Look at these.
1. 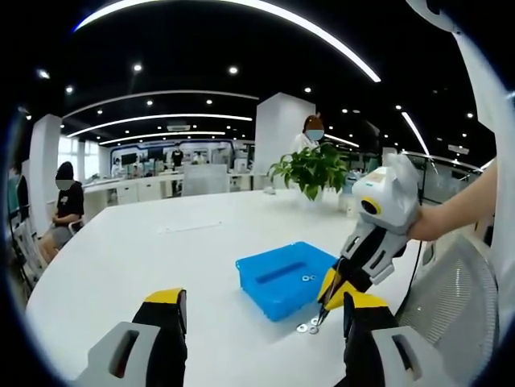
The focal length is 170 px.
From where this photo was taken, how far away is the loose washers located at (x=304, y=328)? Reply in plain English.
The depth at the loose washers located at (x=304, y=328) is 7.9 inches.
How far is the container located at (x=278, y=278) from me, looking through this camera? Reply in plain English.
Along the camera's viewing axis, the container located at (x=278, y=278) is 12.5 inches out.
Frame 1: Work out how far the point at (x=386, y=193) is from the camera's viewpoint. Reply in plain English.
Relative to the camera, the point at (x=386, y=193) sits at a depth of 5.5 inches.
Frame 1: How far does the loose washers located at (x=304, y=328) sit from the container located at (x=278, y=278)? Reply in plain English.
The Euclidean distance from the container located at (x=278, y=278) to the loose washers located at (x=304, y=328) measures 4.9 inches.
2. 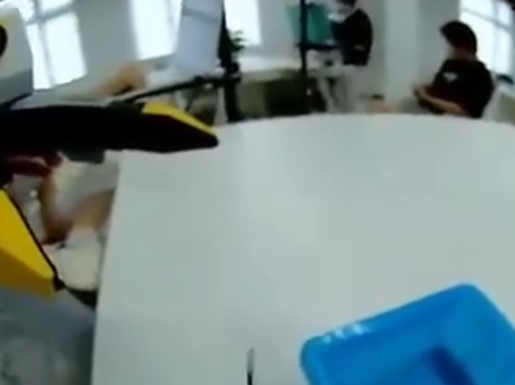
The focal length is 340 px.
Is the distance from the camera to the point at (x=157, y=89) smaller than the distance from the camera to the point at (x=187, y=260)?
nope
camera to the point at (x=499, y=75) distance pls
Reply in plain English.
The point at (x=499, y=75) is at a depth of 153.5 inches.
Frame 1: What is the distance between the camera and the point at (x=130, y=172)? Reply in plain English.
The range from the camera to the point at (x=130, y=172) is 140.3 inches.
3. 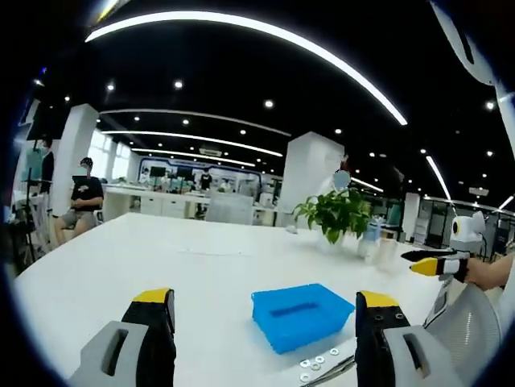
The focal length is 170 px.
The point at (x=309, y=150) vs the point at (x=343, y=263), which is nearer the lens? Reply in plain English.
Comparing the point at (x=309, y=150) and the point at (x=343, y=263), the smaller distance from the camera belongs to the point at (x=343, y=263).
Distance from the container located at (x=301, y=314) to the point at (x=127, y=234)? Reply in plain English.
Measured in 3D, the distance from the point at (x=127, y=234) to the container located at (x=301, y=314) is 30.3 inches.
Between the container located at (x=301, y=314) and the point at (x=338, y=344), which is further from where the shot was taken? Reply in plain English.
From the camera's viewpoint, the farther of the point at (x=338, y=344) and the container located at (x=301, y=314) is the container located at (x=301, y=314).
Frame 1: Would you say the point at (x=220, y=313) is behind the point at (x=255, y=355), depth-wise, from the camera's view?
yep
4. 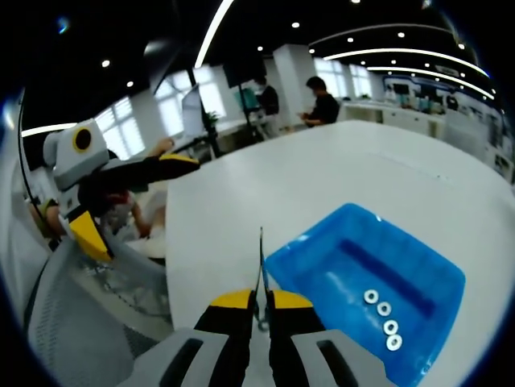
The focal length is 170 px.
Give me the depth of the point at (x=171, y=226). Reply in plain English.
Seen from the camera, the point at (x=171, y=226) lies at a depth of 12.7 inches.
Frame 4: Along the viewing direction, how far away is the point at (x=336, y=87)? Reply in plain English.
The photo places the point at (x=336, y=87) at a depth of 145.3 inches.
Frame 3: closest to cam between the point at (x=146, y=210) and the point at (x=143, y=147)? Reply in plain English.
Of the point at (x=143, y=147) and the point at (x=146, y=210), the one nearer the lens is the point at (x=146, y=210).
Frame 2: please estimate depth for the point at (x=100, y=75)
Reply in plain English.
Looking through the camera, the point at (x=100, y=75) is about 134.4 inches away.
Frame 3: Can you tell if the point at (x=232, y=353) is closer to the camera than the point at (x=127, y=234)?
yep
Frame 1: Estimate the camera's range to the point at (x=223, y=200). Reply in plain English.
The distance between the lens and the point at (x=223, y=200) is 37.3 inches.
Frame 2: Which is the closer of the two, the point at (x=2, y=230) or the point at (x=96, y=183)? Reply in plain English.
Weighing the point at (x=2, y=230) against the point at (x=96, y=183) for camera distance, the nearer is the point at (x=2, y=230).
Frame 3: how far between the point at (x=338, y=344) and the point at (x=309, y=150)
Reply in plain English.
Taking depth into account, the point at (x=338, y=344) and the point at (x=309, y=150) are 131.8 inches apart.
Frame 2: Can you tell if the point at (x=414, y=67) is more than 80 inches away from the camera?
yep
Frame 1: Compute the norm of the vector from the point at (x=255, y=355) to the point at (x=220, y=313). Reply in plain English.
The estimated distance from the point at (x=220, y=313) to the point at (x=255, y=355) is 3.6 inches.
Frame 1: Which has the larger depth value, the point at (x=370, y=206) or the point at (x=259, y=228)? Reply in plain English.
Of the pair the point at (x=370, y=206) and the point at (x=259, y=228), the one farther out is the point at (x=259, y=228).
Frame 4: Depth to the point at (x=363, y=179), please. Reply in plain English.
The point at (x=363, y=179) has a depth from the camera of 11.9 inches.
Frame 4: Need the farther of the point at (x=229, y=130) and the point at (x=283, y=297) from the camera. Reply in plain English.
Between the point at (x=229, y=130) and the point at (x=283, y=297), the object deeper in the scene is the point at (x=229, y=130).
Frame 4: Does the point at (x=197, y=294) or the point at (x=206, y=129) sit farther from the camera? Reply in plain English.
For the point at (x=197, y=294) versus the point at (x=206, y=129), the deeper object is the point at (x=206, y=129).
